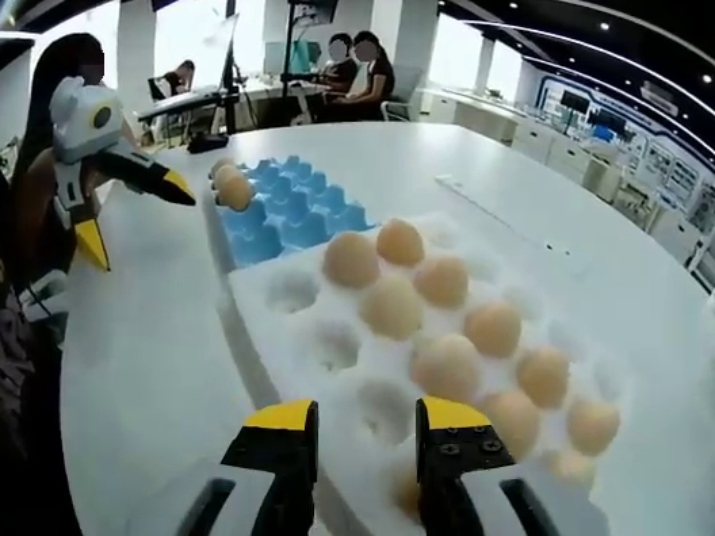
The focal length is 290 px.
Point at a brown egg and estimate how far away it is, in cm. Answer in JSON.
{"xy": [351, 264], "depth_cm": 20.2}
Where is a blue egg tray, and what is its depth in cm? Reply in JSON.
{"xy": [297, 210], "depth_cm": 29.4}
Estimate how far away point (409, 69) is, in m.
1.92
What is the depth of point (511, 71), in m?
4.95
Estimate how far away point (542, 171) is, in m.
0.73
